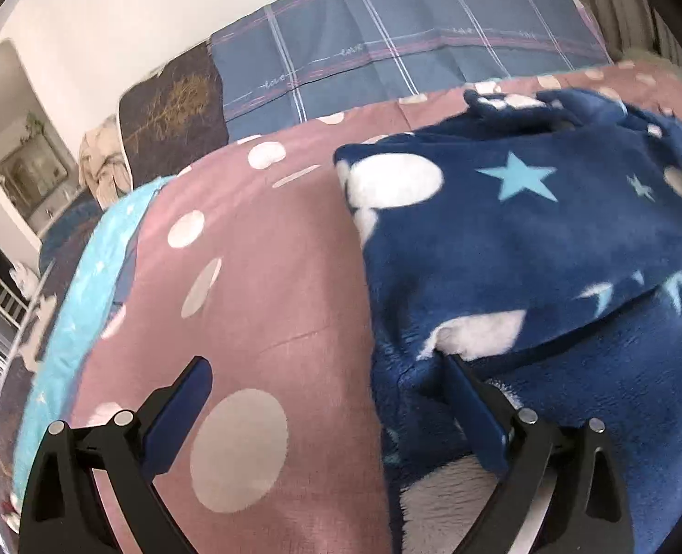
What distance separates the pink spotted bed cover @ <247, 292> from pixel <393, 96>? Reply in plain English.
approx 68.5 centimetres
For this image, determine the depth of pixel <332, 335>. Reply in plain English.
Close to 14.3 centimetres.
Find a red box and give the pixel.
I can't tell, because I don't see any red box.
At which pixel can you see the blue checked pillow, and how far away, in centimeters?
<377, 47>, 61.0 centimetres
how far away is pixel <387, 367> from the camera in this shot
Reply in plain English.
Its depth is about 10.3 centimetres.
